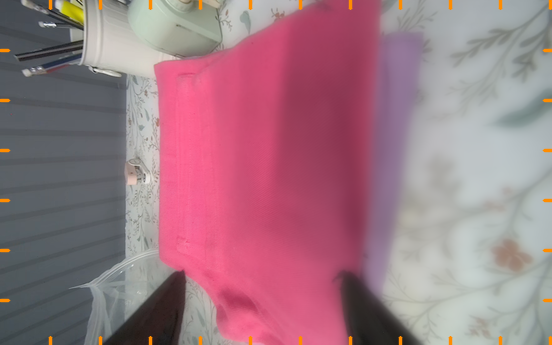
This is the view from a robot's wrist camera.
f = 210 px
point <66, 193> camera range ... 45.8 centimeters
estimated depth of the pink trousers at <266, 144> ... 15.1 centimeters
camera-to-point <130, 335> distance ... 6.0 centimeters
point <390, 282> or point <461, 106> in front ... point <461, 106>
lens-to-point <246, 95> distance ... 16.1 centimeters
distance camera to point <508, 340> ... 14.0 centimeters
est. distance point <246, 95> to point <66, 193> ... 56.1 centimeters
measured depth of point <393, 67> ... 13.9 centimeters
